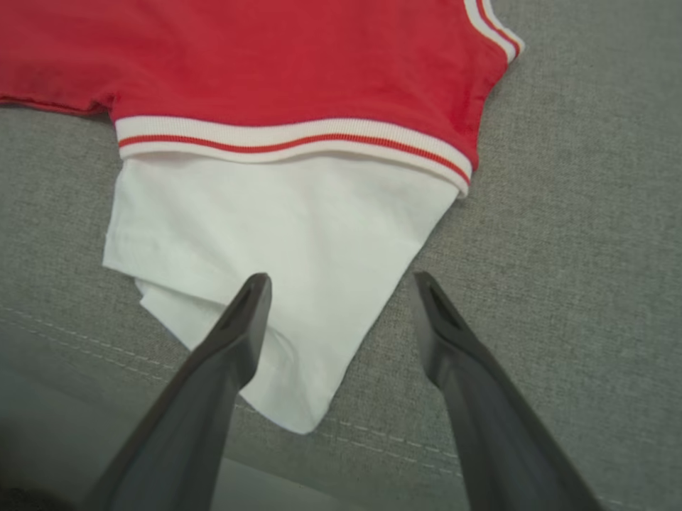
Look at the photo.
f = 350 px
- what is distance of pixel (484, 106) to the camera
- around 6.4 inches
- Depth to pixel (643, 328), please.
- around 5.2 inches
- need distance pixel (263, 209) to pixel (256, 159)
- around 0.9 inches
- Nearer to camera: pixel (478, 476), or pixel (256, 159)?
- pixel (478, 476)
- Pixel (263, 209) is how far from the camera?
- around 5.8 inches
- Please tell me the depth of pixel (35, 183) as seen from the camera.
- around 6.5 inches
